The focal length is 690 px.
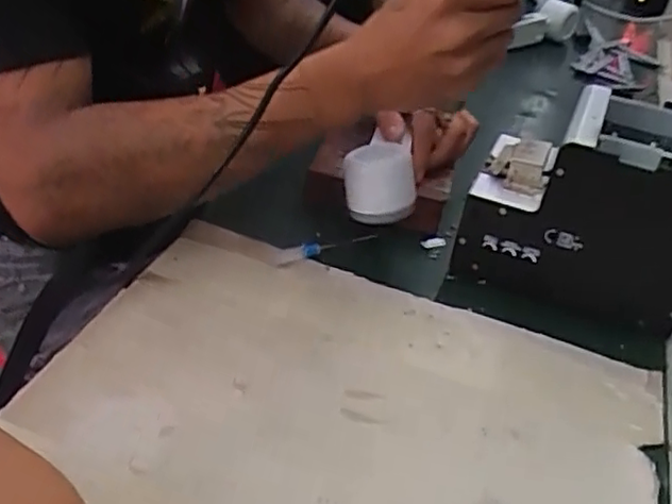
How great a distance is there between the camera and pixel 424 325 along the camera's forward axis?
1.801 ft

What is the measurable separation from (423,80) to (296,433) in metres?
0.256

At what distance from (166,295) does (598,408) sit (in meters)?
0.327

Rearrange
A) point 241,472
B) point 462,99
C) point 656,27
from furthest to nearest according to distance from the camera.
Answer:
point 656,27 → point 462,99 → point 241,472

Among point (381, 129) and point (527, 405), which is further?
point (381, 129)

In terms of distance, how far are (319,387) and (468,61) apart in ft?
0.821

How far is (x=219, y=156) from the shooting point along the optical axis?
0.496 metres

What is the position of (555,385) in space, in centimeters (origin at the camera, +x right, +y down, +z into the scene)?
(16.0, 9.8, 51.0)

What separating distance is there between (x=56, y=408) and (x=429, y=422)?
0.801 feet

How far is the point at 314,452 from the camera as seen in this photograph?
0.436 metres

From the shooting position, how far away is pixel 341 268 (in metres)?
0.584

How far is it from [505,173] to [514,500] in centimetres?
27.4

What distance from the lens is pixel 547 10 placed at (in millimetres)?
1011

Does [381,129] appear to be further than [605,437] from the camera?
Yes

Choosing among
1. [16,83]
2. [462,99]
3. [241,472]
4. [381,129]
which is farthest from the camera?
[381,129]

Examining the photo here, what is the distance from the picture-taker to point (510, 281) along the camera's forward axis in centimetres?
58.3

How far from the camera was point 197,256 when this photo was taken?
0.572 m

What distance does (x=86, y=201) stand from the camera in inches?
19.49

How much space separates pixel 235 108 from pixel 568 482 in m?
0.335

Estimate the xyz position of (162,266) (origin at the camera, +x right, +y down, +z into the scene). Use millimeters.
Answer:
(-142, 12, 555)

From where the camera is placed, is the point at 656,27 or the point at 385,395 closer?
the point at 385,395

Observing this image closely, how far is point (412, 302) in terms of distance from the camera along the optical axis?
22.13 inches

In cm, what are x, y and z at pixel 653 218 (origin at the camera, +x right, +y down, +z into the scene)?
(22.8, -2.4, 50.5)
